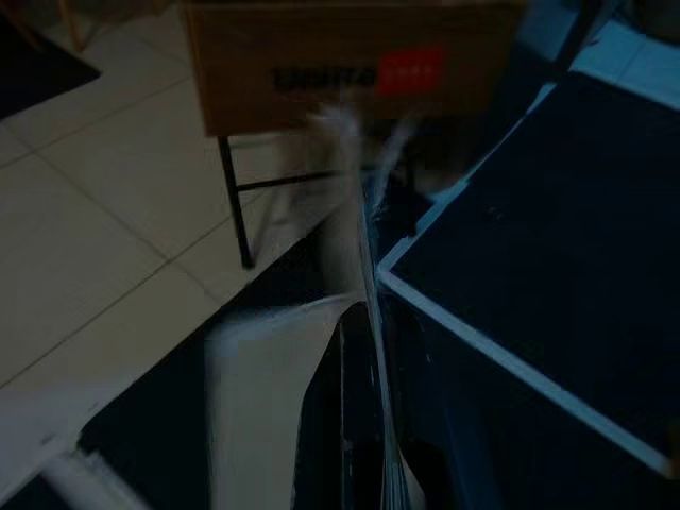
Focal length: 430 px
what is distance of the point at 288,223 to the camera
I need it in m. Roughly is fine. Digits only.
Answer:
0.97
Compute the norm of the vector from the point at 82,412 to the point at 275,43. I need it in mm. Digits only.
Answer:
658
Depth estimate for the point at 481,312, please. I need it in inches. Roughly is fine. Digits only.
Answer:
34
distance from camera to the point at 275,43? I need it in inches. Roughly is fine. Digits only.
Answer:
19
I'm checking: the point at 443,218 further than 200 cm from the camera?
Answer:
Nope.
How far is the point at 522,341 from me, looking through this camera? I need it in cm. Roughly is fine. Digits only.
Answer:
82
